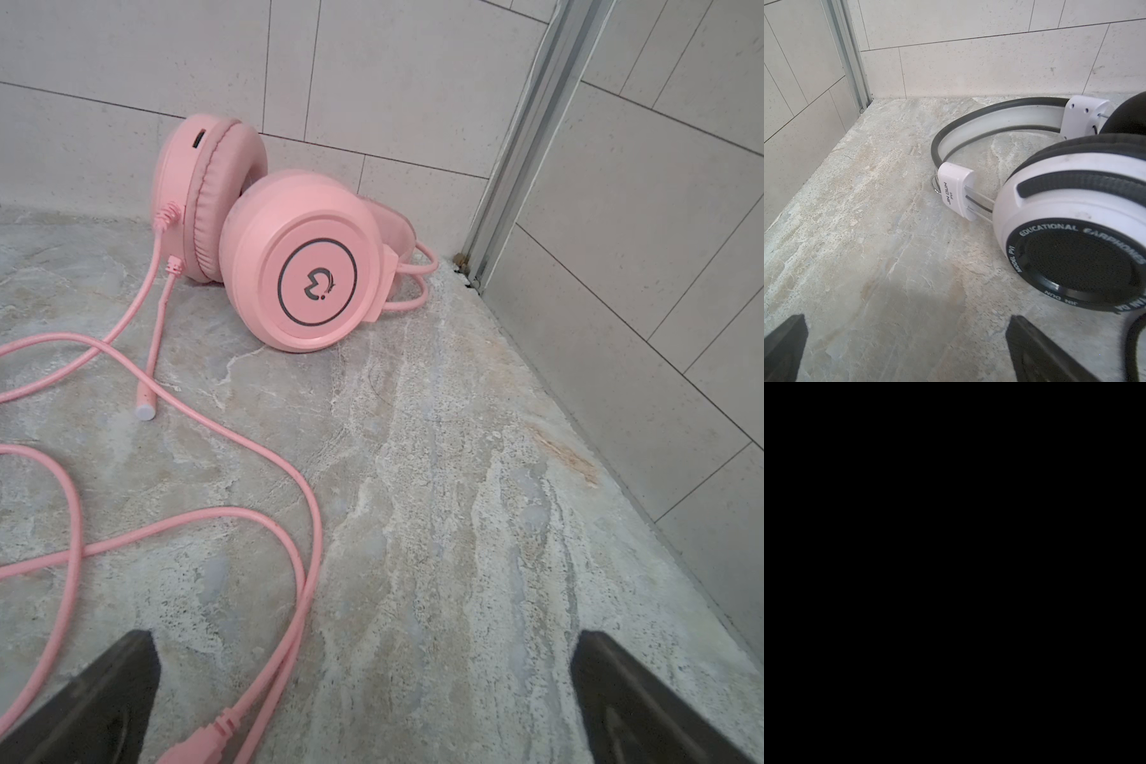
What's the z-distance of the white headphones at (1089, 232) from the camera?
113 millimetres.

Calculate the distance from the white headphones at (1089, 232) to point (1079, 86).
363 millimetres.

What is the distance between point (1102, 95) and point (1112, 346), measured point to point?
341 millimetres.

Point (764, 88) vs point (926, 74): is the first one nearer the camera? (yes/no)
Yes.

How far away does point (809, 13) sit from the point where this was shot?
311 millimetres.

From the camera's viewpoint, is point (1112, 346) closer in than point (977, 161)? (yes/no)
Yes.

Measure the straight-line distance from point (809, 13) to point (764, 88).
147 millimetres.

Camera distance of point (1102, 95)?
386 millimetres.

